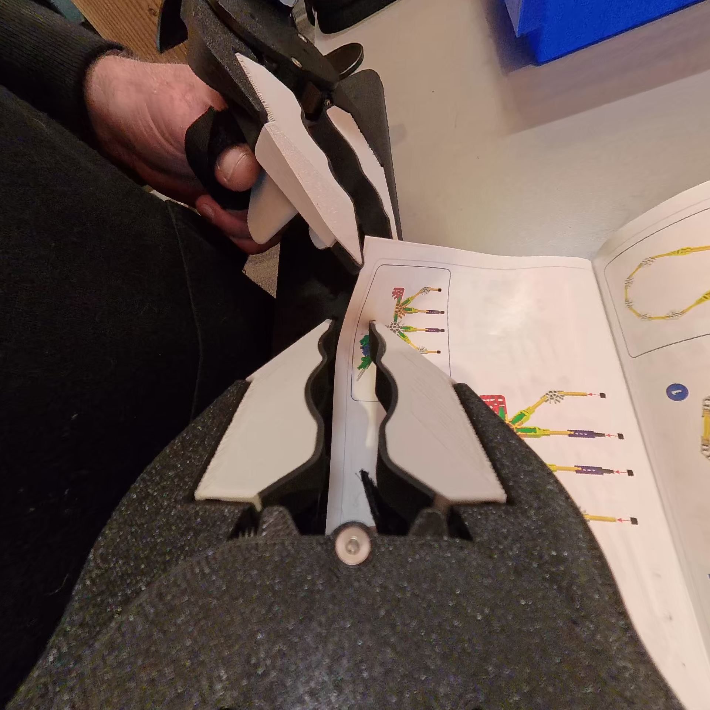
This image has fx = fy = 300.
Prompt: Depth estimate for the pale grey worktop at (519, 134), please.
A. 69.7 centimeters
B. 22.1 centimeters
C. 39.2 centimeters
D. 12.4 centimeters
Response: B

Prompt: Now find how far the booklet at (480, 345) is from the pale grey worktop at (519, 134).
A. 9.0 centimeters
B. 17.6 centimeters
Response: B

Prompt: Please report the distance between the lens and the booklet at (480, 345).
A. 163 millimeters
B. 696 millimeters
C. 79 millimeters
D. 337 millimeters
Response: A

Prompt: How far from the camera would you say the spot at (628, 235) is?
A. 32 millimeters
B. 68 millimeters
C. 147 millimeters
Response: C

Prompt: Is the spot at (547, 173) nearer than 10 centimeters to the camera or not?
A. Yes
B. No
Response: B

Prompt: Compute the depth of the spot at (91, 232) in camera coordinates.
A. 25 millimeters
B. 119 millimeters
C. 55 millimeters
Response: B

